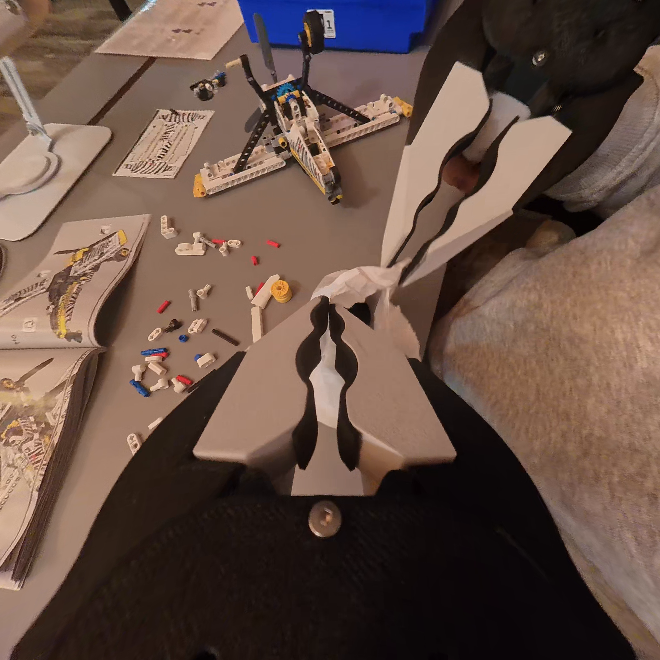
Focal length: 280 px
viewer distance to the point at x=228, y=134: 39.4 centimeters
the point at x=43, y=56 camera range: 225.8 centimeters
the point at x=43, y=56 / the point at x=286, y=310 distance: 375.2 centimeters
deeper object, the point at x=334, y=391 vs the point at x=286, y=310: the point at x=286, y=310
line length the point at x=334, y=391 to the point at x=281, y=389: 9.7 centimeters
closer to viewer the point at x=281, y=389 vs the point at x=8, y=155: the point at x=281, y=389
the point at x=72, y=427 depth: 24.9 centimeters
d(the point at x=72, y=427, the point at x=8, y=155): 49.6 centimeters
